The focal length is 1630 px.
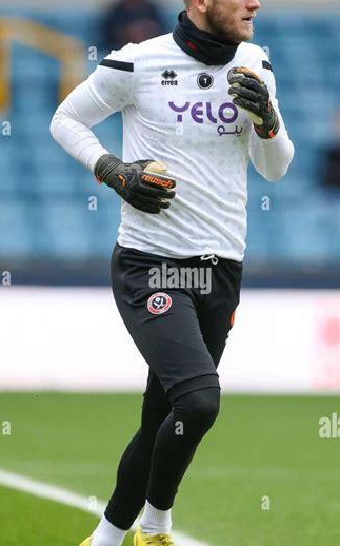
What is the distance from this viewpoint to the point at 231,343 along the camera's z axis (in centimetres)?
1521

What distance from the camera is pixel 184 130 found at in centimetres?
618

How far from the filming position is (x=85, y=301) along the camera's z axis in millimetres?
15292

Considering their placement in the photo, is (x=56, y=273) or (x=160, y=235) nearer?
(x=160, y=235)

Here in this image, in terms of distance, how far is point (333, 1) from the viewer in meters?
22.9

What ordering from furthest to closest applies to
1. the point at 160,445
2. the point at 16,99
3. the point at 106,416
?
the point at 16,99
the point at 106,416
the point at 160,445

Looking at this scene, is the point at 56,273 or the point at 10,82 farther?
the point at 10,82

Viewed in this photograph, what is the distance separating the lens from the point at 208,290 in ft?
20.4

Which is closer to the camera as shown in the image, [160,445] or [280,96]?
[160,445]

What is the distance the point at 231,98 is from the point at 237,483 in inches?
176

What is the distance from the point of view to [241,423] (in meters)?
13.2

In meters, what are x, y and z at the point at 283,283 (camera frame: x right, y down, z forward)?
(1.08, 0.09, 15.42)

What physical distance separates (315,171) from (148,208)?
1445cm

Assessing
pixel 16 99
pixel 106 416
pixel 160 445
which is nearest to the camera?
pixel 160 445

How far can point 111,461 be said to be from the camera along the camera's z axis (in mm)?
10995

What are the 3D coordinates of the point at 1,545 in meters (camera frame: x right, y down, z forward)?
(-0.82, 1.33, 7.95)

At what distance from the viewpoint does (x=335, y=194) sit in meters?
18.3

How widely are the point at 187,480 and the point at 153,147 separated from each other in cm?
447

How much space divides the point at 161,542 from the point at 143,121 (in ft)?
5.34

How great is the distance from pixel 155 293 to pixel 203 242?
0.27 m

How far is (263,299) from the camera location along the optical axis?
15.3m

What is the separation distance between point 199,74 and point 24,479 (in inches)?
178

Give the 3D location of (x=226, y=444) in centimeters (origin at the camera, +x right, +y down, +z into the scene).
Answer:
(42, 126, 1201)
